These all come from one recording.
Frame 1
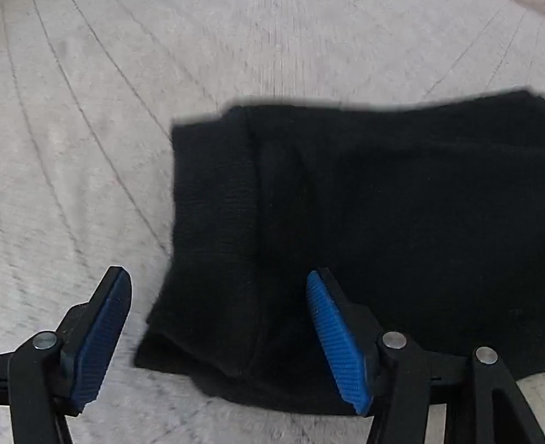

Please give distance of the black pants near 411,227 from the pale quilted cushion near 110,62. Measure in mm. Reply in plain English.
Looks like 201 mm.

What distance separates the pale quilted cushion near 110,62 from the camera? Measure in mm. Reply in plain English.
183 mm or so.

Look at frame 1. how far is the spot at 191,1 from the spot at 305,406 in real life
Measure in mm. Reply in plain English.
Straight line: 280 mm.

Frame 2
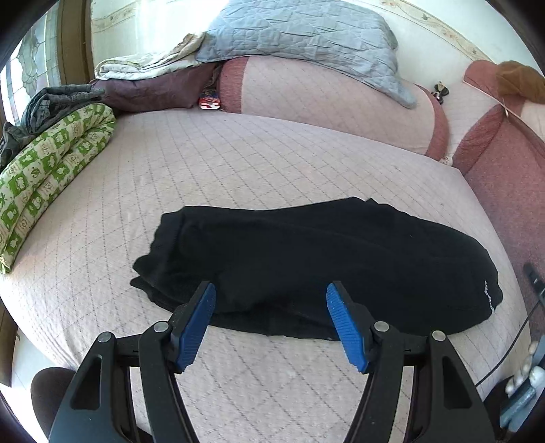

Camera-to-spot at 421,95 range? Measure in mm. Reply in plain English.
461 mm, roughly.

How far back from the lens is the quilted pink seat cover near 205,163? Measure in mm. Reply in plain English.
That's 357 mm.

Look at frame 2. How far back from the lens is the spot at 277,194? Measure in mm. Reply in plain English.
322 mm.

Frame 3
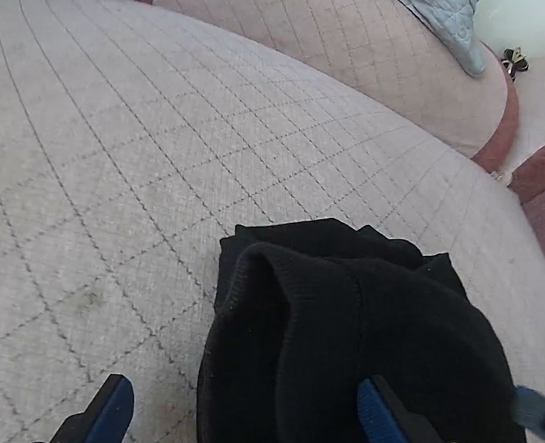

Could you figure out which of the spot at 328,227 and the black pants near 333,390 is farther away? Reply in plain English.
The spot at 328,227 is deeper.

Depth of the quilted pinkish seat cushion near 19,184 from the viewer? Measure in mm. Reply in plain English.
I'd estimate 145 mm.

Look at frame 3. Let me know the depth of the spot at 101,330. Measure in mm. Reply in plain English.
It's roughly 125 mm from the lens.

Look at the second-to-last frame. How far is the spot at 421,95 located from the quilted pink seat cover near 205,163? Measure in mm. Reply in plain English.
Roughly 717 mm.

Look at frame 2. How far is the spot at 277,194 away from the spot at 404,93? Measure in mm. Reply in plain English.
I get 527 mm.

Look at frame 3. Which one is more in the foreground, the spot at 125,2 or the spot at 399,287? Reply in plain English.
The spot at 399,287, I think.

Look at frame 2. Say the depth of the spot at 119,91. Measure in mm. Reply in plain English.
It's 427 mm away.

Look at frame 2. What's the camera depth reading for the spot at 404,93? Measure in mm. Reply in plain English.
Looks like 428 mm.

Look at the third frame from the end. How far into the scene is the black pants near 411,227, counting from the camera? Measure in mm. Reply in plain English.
Depth: 140 mm.

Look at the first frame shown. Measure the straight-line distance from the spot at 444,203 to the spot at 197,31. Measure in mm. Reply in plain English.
Around 193 mm.

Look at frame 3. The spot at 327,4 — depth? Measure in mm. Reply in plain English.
Around 442 mm.

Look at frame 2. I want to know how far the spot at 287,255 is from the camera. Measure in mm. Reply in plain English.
Depth: 233 mm.

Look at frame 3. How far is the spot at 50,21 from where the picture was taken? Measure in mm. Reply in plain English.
Around 262 mm.

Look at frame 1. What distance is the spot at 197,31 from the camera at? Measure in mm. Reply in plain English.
Around 206 mm.

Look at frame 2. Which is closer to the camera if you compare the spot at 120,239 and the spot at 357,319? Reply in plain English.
I'd say the spot at 357,319.

